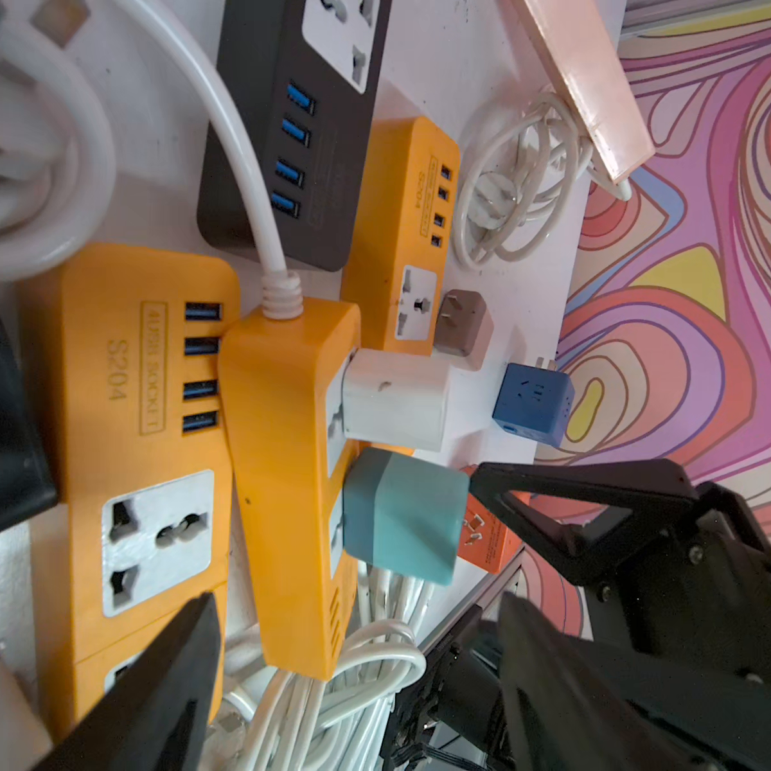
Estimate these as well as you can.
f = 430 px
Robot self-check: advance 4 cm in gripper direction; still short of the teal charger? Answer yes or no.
Yes.
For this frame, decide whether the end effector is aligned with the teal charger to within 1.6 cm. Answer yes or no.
No.
